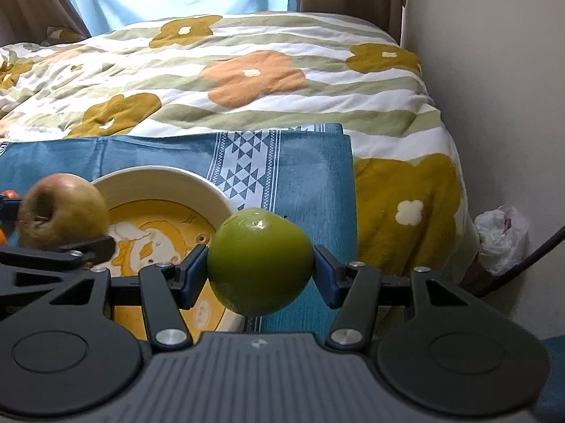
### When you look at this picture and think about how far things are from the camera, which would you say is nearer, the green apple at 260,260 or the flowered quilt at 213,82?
the green apple

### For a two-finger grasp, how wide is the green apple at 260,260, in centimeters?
about 4.7 cm

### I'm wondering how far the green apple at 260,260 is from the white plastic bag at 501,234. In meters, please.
about 0.653 m

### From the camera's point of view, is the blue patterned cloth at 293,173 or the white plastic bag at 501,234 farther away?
the white plastic bag

